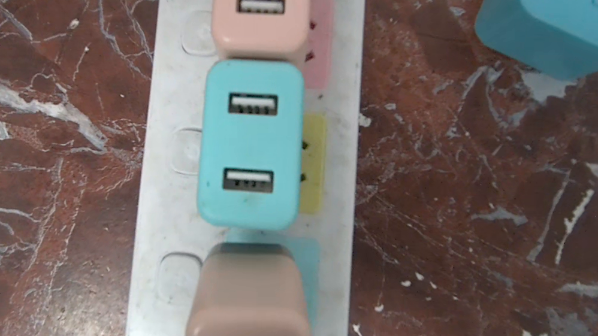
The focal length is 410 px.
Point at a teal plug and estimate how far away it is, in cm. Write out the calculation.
Pixel: (254, 91)
Endpoints: (246, 228), (256, 61)
Span in pixels = √((256 − 246)² + (228 − 61)²) = 167 px
Actual span ≈ 4.0 cm
Distance = focal length × actual span ÷ span in pixels = 410 × 4.0 ÷ 167 = 9.8 cm
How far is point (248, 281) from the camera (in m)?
0.09
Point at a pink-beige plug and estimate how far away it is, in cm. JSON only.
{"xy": [246, 333], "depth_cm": 8.1}
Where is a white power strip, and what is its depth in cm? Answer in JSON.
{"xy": [178, 239], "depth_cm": 14.6}
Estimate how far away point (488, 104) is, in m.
0.17
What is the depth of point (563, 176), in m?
0.17
